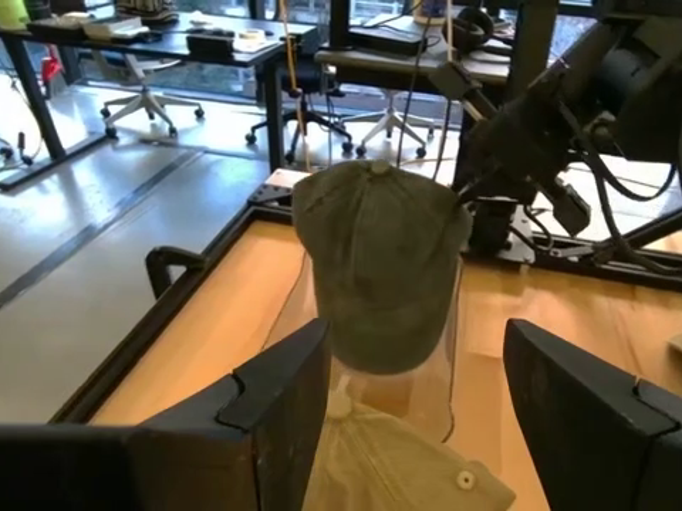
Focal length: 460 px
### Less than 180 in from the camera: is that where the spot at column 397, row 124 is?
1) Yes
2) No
1

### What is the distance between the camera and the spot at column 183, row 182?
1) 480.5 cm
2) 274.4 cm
2

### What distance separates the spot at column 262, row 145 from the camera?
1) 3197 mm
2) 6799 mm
1

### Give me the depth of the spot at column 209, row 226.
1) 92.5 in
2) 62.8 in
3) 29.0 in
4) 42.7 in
1

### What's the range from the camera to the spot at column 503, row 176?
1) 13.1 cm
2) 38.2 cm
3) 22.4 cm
2

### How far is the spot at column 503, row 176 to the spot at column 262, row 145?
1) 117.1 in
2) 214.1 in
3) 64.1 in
1

